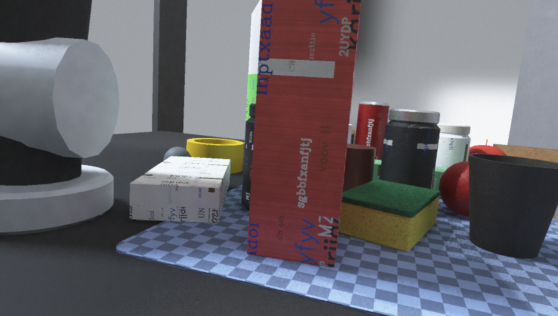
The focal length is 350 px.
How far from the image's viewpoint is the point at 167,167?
416 mm

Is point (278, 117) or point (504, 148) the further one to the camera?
point (504, 148)

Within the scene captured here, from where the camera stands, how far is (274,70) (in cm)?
25.6

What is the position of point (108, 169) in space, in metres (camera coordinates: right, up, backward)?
(-0.270, -0.018, -0.560)

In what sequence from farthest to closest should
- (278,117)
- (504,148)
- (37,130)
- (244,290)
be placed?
(504,148) > (37,130) > (278,117) > (244,290)

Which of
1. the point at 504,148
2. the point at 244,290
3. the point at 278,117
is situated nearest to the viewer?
the point at 244,290

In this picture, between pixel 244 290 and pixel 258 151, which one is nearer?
pixel 244 290

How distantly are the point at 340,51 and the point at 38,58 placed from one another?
0.241 meters

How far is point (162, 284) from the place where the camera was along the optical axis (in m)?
0.231

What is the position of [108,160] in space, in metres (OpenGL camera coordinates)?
(-0.306, -0.004, -0.635)

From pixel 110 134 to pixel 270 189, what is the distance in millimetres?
206

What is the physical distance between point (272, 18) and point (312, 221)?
0.150 m

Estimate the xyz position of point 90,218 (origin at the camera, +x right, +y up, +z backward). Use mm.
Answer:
(-176, -57, -332)

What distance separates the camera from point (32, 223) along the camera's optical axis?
0.958ft

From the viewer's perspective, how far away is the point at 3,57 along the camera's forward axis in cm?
28.7

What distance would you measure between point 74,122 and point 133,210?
95mm

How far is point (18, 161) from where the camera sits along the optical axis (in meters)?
0.305

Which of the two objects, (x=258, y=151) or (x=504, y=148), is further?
(x=504, y=148)

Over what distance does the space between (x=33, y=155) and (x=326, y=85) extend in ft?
0.852

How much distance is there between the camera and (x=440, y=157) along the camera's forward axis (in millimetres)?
558

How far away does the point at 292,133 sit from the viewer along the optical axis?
0.852 feet

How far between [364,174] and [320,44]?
0.252 meters

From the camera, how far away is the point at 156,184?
0.336 meters
